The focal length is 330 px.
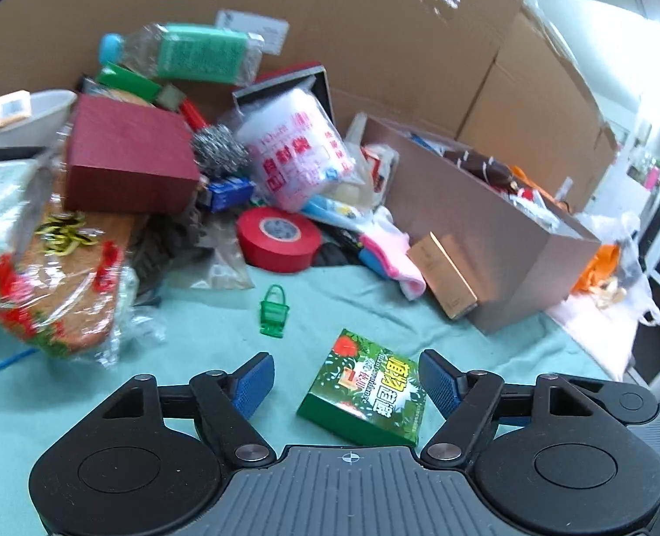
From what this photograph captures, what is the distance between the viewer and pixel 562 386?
7.1 cm

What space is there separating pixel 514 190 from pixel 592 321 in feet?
0.867

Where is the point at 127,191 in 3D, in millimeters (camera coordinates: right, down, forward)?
(-112, -43, 152)

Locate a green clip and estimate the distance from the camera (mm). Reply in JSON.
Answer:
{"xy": [273, 309], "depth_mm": 215}

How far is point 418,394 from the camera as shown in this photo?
0.158 metres

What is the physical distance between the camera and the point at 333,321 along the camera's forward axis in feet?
0.768

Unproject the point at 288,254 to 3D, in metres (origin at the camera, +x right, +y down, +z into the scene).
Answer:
(-0.033, -0.011, 0.256)

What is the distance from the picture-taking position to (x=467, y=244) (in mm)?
293

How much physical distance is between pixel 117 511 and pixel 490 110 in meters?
0.672

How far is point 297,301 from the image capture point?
24.0 cm

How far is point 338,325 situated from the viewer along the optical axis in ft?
0.766

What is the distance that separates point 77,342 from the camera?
10.8cm

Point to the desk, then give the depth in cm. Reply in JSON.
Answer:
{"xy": [195, 332], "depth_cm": 18.0}

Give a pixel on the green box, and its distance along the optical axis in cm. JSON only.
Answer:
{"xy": [364, 401], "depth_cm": 14.5}

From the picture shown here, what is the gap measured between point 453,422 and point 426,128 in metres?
0.510

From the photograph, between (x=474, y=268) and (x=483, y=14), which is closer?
(x=474, y=268)

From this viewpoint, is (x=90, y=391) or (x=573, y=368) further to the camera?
(x=573, y=368)

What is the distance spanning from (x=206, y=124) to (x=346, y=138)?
0.147 metres

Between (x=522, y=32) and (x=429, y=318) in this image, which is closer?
(x=429, y=318)

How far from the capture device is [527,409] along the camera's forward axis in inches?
2.90
